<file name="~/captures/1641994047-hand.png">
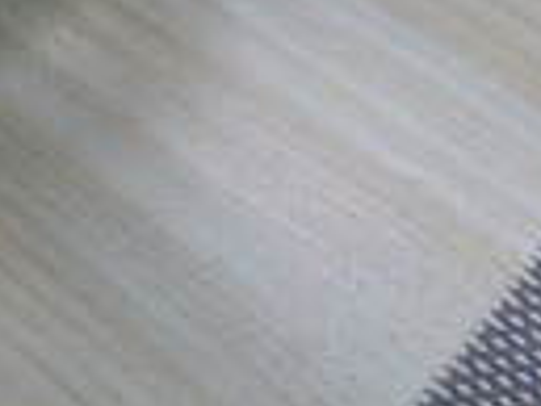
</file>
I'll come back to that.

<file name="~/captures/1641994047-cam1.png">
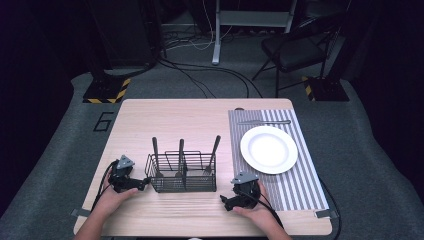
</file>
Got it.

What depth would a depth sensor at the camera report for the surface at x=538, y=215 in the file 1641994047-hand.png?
By my estimate, the surface at x=538, y=215 in the file 1641994047-hand.png is 4.7 in from the camera.
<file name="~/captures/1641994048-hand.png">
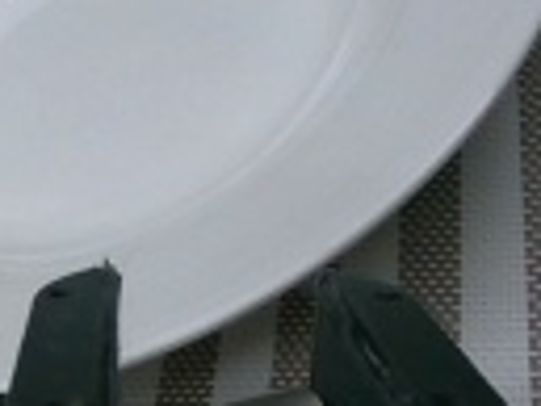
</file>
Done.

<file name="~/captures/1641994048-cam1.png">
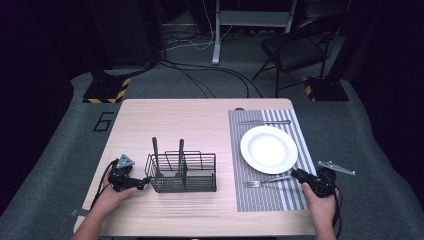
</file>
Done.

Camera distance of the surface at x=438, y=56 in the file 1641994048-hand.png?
The camera is separated from the surface at x=438, y=56 in the file 1641994048-hand.png by 6.6 in.
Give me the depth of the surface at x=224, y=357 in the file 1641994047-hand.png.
The camera sees the surface at x=224, y=357 in the file 1641994047-hand.png at a depth of 4.1 in.
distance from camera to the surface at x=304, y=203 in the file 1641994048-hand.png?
The surface at x=304, y=203 in the file 1641994048-hand.png appears at a camera distance of 6.2 in.
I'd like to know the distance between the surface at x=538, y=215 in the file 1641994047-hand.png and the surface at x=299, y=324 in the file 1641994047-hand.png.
distance from the surface at x=538, y=215 in the file 1641994047-hand.png to the surface at x=299, y=324 in the file 1641994047-hand.png is roughly 1.3 in
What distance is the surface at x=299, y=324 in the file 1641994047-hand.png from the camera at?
The distance from the camera to the surface at x=299, y=324 in the file 1641994047-hand.png is 4.2 in.
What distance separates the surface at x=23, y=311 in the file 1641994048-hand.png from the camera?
The distance from the camera to the surface at x=23, y=311 in the file 1641994048-hand.png comes out to 6.4 in.
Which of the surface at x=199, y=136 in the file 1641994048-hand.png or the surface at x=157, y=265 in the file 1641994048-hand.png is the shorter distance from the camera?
Out of the surface at x=199, y=136 in the file 1641994048-hand.png and the surface at x=157, y=265 in the file 1641994048-hand.png, closest to the camera is the surface at x=157, y=265 in the file 1641994048-hand.png.
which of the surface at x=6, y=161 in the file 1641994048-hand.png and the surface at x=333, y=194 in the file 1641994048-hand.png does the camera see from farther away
Ranking the surface at x=6, y=161 in the file 1641994048-hand.png and the surface at x=333, y=194 in the file 1641994048-hand.png by depth, the farther comes out as the surface at x=6, y=161 in the file 1641994048-hand.png.
